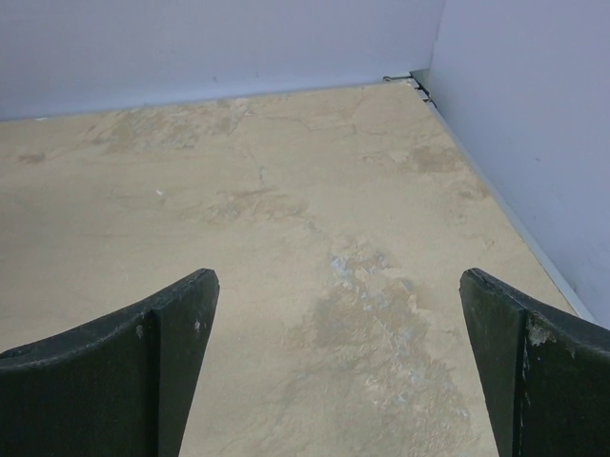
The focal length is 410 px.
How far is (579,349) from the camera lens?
2.84 inches

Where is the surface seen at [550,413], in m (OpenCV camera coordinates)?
(0.052, 0.039, 0.082)

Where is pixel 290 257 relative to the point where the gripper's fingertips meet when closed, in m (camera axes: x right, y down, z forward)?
(-0.023, 0.004, 0.167)

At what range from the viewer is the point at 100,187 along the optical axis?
0.375m

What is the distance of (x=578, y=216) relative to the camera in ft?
1.000

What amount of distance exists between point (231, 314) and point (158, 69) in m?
0.316

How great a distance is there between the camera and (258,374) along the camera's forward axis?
254mm

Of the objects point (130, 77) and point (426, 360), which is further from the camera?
point (130, 77)

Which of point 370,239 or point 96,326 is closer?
point 96,326

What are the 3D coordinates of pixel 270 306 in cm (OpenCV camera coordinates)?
(-2.3, 5.4, 28.7)

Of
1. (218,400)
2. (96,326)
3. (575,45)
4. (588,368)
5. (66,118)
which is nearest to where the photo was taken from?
(588,368)

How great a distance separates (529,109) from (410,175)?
0.118 metres

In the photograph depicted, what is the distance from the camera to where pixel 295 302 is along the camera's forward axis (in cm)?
28.9

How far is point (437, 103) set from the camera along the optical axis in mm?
511

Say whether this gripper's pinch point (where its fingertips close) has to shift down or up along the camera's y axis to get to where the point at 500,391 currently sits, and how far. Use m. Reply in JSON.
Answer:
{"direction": "down", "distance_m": 0.028}

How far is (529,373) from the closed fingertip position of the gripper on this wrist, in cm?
7.2

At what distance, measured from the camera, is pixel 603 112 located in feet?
0.888

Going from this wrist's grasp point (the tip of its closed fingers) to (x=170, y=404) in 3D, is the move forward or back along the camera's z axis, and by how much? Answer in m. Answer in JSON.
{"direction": "back", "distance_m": 0.036}

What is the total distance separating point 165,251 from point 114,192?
8.9cm

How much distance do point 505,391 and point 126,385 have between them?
0.094 metres

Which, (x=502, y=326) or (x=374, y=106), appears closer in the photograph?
(x=502, y=326)

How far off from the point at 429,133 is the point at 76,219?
33.6cm

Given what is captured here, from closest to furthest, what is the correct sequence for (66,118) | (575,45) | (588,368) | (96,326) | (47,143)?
(588,368)
(96,326)
(575,45)
(47,143)
(66,118)

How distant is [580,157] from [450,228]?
0.366 feet

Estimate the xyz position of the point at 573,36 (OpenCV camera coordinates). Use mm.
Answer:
(199, -143, 288)

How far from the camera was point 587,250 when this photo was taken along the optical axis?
0.298 m

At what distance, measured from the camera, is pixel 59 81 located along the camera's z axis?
456 mm
